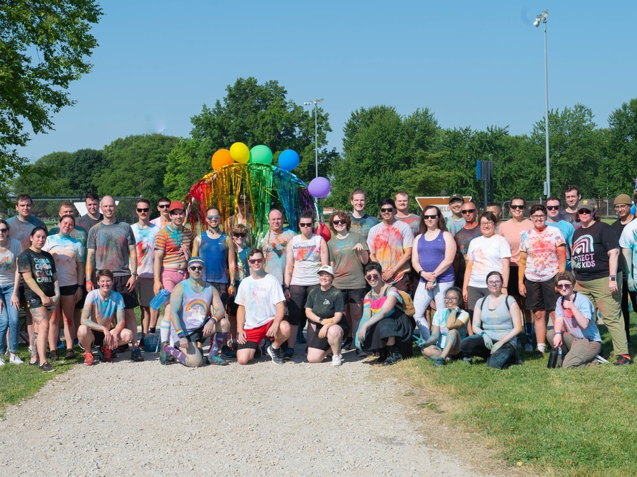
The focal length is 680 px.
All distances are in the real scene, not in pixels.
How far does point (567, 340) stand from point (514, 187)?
5099 cm

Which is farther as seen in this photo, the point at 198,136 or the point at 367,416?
the point at 198,136

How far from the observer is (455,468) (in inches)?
171

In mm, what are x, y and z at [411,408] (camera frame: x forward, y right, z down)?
(5725, 790, 1440)

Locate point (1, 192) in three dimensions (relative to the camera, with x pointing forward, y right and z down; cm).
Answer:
(1604, -743, -108)

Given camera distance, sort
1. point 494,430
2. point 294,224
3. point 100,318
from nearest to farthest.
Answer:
1. point 494,430
2. point 100,318
3. point 294,224

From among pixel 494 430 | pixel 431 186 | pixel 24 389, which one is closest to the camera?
pixel 494 430

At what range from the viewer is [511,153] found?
57.3 meters

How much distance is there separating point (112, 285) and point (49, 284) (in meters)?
0.68

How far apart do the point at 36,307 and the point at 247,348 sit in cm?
236

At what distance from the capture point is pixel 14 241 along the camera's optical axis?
25.9 ft

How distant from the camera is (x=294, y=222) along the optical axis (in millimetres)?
9648

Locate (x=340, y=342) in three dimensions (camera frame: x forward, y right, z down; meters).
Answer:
(7.54, 0.25, 1.16)

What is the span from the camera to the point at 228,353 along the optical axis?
26.4ft

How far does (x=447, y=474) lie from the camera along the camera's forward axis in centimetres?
426

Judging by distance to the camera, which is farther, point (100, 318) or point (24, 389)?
point (100, 318)

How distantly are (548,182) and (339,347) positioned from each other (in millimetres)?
25835

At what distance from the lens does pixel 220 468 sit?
14.6 ft

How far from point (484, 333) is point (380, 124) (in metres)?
53.0

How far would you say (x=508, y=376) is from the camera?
6.53m

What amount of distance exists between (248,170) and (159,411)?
13.8 ft

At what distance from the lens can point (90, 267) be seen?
806cm

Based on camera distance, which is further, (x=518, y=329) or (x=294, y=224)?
(x=294, y=224)
